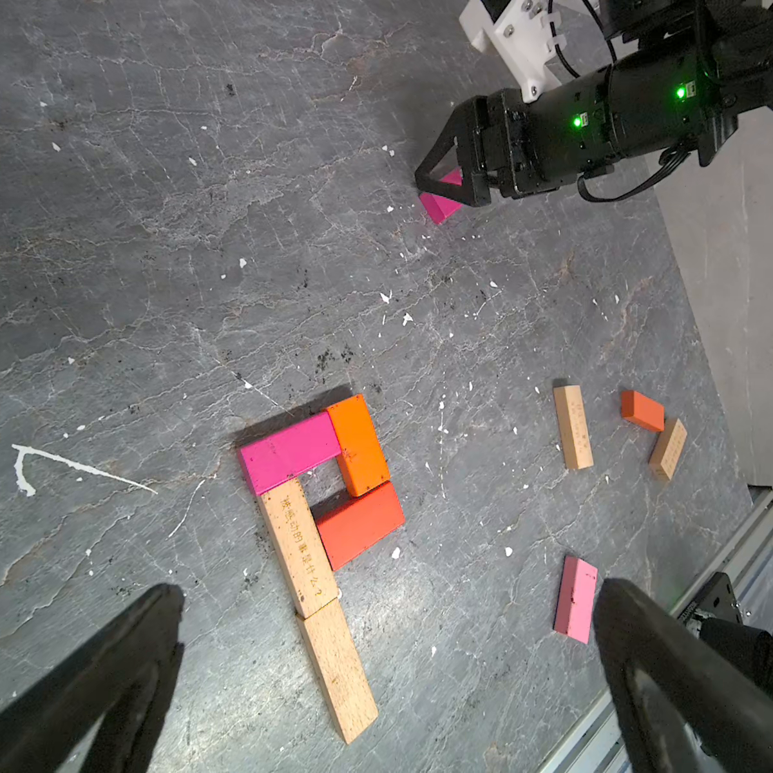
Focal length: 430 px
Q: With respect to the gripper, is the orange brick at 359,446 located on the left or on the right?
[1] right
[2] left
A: [2]
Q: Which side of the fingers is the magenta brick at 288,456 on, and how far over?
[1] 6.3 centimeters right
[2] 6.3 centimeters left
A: [2]
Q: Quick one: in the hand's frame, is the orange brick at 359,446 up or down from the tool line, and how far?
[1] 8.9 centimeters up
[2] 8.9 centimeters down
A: [2]
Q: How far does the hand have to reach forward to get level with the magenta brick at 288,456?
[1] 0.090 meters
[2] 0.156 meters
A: [2]
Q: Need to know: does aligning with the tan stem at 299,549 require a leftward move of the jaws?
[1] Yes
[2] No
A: [1]
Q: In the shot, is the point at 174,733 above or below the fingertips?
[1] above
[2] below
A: [2]
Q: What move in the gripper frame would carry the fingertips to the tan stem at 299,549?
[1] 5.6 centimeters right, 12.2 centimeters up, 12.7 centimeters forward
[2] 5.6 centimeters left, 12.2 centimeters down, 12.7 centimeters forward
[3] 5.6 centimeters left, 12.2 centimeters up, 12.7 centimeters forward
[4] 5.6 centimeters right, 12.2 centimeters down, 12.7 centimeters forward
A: [2]
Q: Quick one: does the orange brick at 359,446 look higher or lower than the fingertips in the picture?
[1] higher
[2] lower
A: [1]
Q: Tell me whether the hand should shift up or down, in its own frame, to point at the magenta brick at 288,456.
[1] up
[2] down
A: [2]
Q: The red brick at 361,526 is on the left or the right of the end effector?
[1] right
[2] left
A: [2]
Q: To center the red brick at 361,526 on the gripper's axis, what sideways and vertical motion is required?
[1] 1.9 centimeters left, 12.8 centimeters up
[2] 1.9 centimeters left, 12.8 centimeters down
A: [2]
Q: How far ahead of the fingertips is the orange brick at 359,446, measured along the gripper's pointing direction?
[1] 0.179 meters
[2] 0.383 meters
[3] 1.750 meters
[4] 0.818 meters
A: [1]
